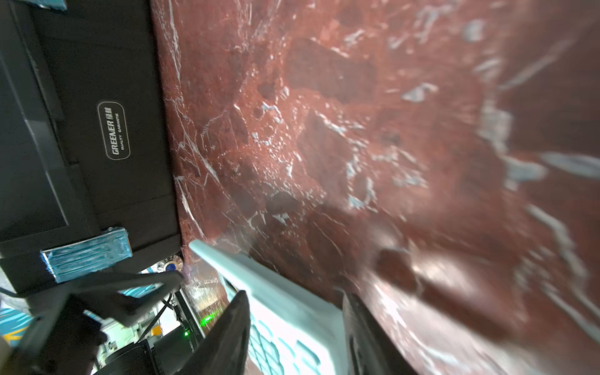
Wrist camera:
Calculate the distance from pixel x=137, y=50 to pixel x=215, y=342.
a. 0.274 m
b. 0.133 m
a
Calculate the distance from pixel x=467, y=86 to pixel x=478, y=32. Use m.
0.013 m
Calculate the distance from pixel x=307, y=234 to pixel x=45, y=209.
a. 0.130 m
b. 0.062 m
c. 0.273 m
c
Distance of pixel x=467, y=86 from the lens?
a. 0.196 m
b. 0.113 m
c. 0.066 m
c
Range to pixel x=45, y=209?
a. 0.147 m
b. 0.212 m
b
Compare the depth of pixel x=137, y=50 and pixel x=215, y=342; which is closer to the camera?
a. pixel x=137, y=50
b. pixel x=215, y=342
b
